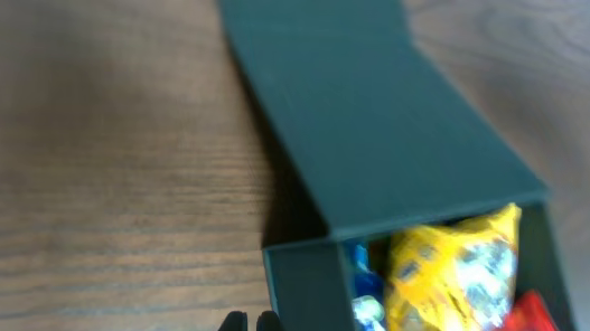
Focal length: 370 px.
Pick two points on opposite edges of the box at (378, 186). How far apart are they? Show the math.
Physical size ≈ 18.8 cm
Opposite edges: (282, 203), (522, 162)
Size in the image = √((522 − 282)² + (203 − 162)²) = 243 px
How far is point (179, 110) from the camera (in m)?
0.241
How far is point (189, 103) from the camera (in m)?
0.245
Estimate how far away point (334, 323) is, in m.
0.192
